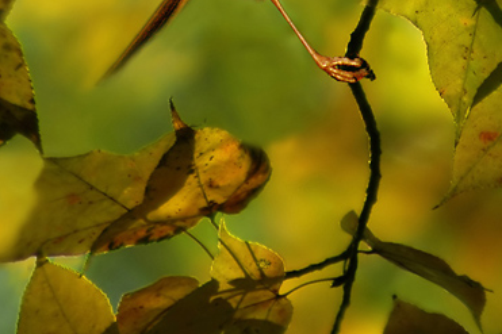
**depth check: point (351, 68) vs point (271, 99), which is farther**
point (271, 99)

**distance from camera to the green leaf located at (425, 268)? No need to be exact.**
28 centimetres

**How far does the sunlit leaf located at (141, 194) lie from the point of view of this shot? No need to be exact.**
27 centimetres

**Give me the depth of point (268, 52). No need to be exact.**
41 centimetres

**More than 37 centimetres between the camera and point (112, 221)? Return a boolean.**
false

**Tell me the distance between the green leaf located at (425, 268) and the sunlit leaf located at (141, 194). No need to be exact.**
7 centimetres

